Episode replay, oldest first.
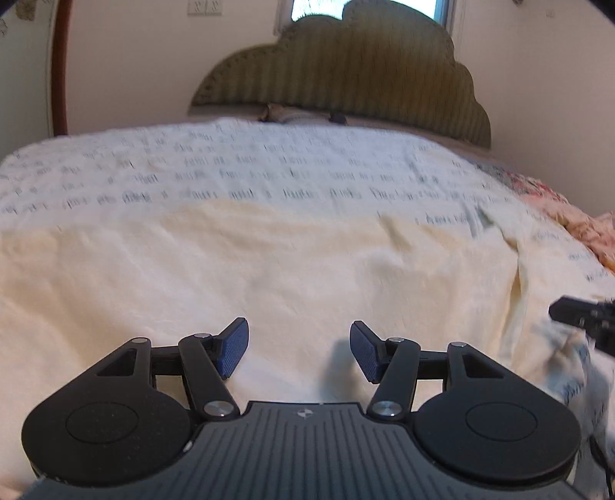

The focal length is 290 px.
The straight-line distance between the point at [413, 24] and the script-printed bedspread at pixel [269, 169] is 161.4 centimeters.
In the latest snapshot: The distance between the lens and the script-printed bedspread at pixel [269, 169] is 40.0 centimeters.
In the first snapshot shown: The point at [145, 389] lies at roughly 6.1 centimeters from the camera.
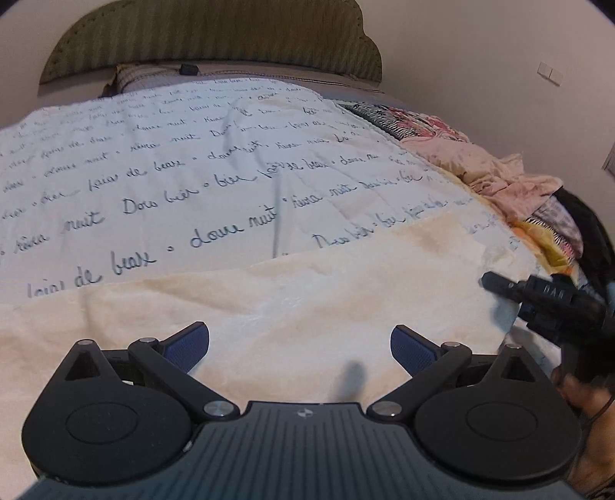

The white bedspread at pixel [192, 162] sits 30.7 centimeters from the camera.
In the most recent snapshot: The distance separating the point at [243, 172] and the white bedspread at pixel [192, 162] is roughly 6.5 centimeters.
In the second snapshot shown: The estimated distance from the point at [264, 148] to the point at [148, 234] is 21.5 centimeters.
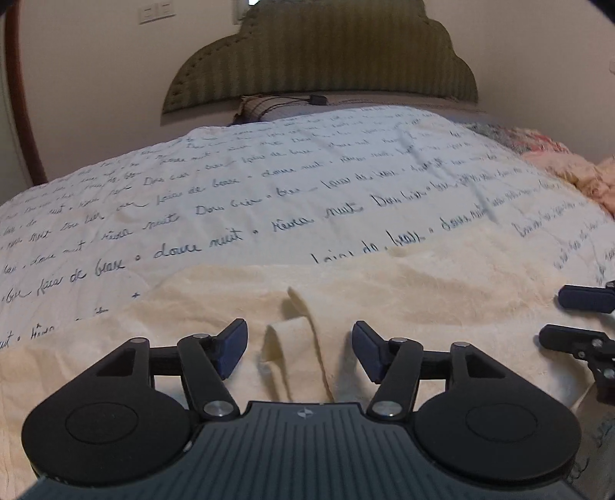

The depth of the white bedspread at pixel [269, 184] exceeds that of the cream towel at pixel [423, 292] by 17.1 centimeters.
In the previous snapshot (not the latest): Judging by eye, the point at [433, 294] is 25.8 centimeters from the camera.
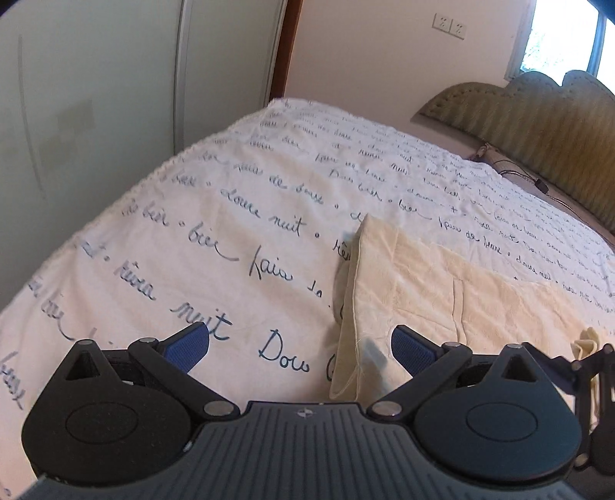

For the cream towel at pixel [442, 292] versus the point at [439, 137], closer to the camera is the cream towel at pixel [442, 292].
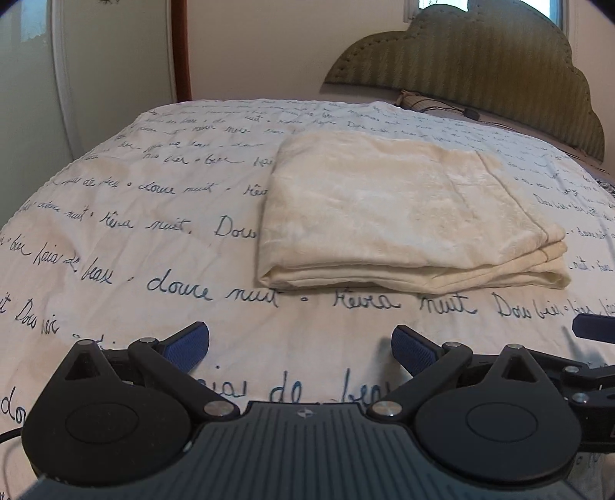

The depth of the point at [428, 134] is 47.0 centimeters.
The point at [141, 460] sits 3.9 centimeters from the camera.
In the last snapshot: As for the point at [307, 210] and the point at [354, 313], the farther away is the point at [307, 210].
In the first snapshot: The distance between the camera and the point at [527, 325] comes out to 19.4 centimeters.
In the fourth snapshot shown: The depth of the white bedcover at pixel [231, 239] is 24.4 centimeters.
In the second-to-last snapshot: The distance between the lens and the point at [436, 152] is 62.2 centimeters.
